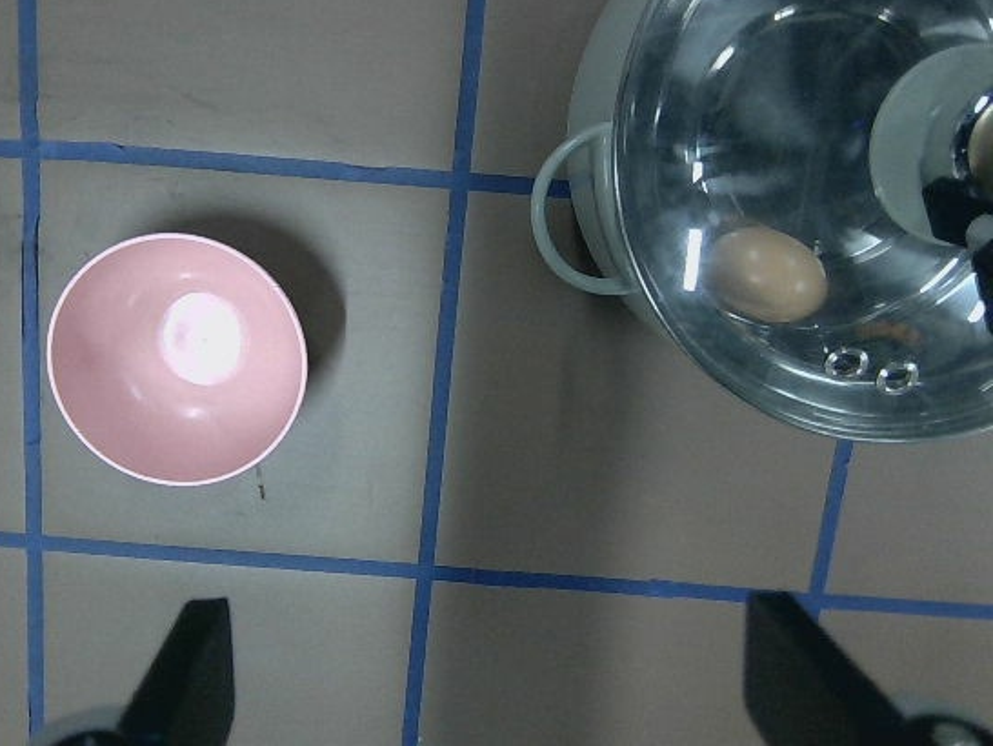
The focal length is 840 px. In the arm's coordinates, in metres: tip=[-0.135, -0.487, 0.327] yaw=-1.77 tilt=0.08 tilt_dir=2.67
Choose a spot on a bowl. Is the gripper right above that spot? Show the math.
Bowl: pixel (175, 337)
Going straight down, the gripper lands at: (449, 307)
Error right in the picture: about -0.157 m
Error up in the picture: about -0.015 m
Picture right, in the arm's axes = (cos(yaw), sin(yaw)) = (cos(-1.77), sin(-1.77)) = (-0.198, -0.980)
Picture up, in the arm's axes = (-sin(yaw), cos(yaw)) = (0.980, -0.198)
Move = error right * picture right + error up * picture up = -0.157 * (-0.198, -0.980) + (-0.015) * (0.980, -0.198) = (0.016, 0.157) m
Target = tip + move = (-0.135, -0.487) + (0.016, 0.157) = (-0.119, -0.330) m
Length of the move = sqrt(0.016^2 + 0.157^2) = 0.158 m
Lined up (within 0.02 m)? 0.158 >= 0.02, so no
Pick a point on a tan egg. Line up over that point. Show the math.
Tan egg: pixel (761, 273)
Going straight down, the gripper lands at: (449, 307)
Error right in the picture: about 0.147 m
Error up in the picture: about 0.029 m
Picture right, in the arm's axes = (cos(yaw), sin(yaw)) = (cos(-1.77), sin(-1.77)) = (-0.198, -0.980)
Picture up, in the arm's axes = (-sin(yaw), cos(yaw)) = (0.980, -0.198)
Move = error right * picture right + error up * picture up = 0.147 * (-0.198, -0.980) + 0.029 * (0.980, -0.198) = (-0.001, -0.150) m
Target = tip + move = (-0.135, -0.487) + (-0.001, -0.150) = (-0.136, -0.637) m
Length of the move = sqrt((-0.001)^2 + (-0.150)^2) = 0.150 m
Lined up before moving (within 0.02 m)? 0.150 >= 0.02, so no
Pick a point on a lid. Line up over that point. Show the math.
Lid: pixel (801, 90)
Going straight down, the gripper lands at: (449, 307)
Error right in the picture: about 0.169 m
Error up in the picture: about 0.115 m
Picture right, in the arm's axes = (cos(yaw), sin(yaw)) = (cos(-1.77), sin(-1.77)) = (-0.198, -0.980)
Picture up, in the arm's axes = (-sin(yaw), cos(yaw)) = (0.980, -0.198)
Move = error right * picture right + error up * picture up = 0.169 * (-0.198, -0.980) + 0.115 * (0.980, -0.198) = (0.079, -0.188) m
Target = tip + move = (-0.135, -0.487) + (0.079, -0.188) = (-0.056, -0.675) m
Length of the move = sqrt(0.079^2 + (-0.188)^2) = 0.204 m
Lined up before moving (within 0.02 m)? 0.204 >= 0.02, so no
